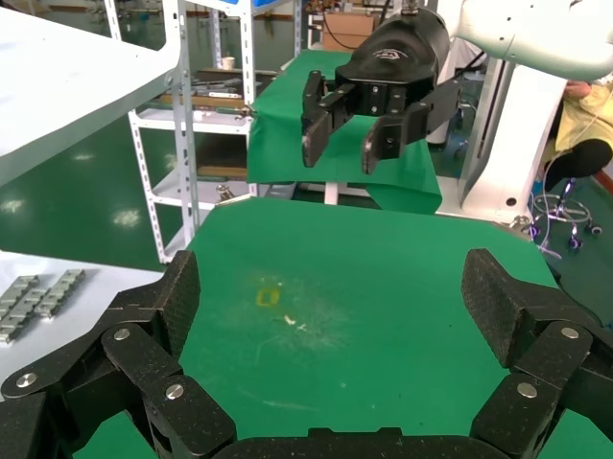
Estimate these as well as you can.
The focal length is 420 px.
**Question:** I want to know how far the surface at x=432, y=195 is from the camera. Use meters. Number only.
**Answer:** 1.332

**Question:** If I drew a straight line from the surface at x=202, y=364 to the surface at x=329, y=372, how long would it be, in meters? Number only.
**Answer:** 0.148

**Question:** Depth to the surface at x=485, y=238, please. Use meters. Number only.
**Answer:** 0.749

